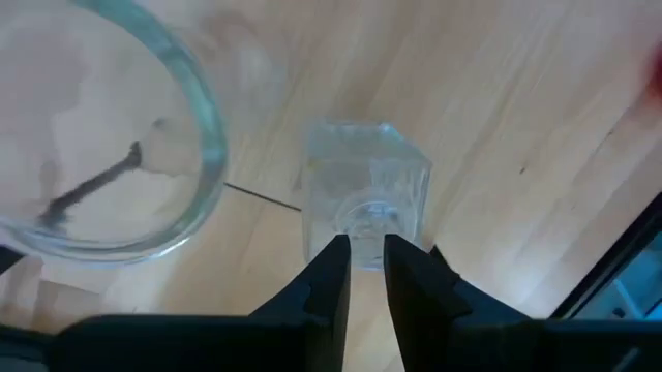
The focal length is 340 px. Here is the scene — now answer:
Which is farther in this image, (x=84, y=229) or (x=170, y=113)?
(x=84, y=229)

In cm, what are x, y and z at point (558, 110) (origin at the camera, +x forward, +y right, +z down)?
(25.7, 17.3, -6.1)

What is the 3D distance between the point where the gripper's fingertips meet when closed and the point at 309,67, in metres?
0.151

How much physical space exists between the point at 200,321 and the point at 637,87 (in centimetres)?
34.8

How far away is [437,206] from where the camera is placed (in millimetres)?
279

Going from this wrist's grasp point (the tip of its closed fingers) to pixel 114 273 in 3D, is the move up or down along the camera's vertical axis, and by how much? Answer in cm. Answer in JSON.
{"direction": "down", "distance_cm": 5.0}

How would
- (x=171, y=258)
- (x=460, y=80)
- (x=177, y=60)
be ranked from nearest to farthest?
(x=177, y=60), (x=460, y=80), (x=171, y=258)

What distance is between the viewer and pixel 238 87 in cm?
22.1

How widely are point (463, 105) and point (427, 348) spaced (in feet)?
0.700

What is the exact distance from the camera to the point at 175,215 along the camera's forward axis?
0.836 ft

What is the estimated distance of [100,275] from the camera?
0.886ft

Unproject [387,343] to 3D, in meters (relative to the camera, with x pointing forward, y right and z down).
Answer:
(0.344, 0.055, 0.160)

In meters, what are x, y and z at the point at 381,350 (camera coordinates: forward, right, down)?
(0.347, 0.049, 0.169)

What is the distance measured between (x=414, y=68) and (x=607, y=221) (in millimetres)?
246

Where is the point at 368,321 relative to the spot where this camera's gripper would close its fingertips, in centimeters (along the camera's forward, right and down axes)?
(21.7, 2.4, 11.1)

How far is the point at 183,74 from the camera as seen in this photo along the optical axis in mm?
214

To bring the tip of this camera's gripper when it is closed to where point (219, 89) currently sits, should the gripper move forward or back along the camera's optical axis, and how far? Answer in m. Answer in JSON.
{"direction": "forward", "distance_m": 0.110}

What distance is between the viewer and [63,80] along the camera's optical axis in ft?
0.683

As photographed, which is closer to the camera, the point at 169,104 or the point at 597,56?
the point at 169,104

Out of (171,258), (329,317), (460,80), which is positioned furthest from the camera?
(171,258)

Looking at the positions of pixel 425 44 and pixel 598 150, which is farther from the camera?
pixel 598 150

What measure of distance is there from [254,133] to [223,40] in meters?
0.062

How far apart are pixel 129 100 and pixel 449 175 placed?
9.31 inches

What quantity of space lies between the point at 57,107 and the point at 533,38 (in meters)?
0.323

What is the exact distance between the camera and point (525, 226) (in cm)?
30.0

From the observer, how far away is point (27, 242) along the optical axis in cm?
24.8

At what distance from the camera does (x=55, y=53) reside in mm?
202
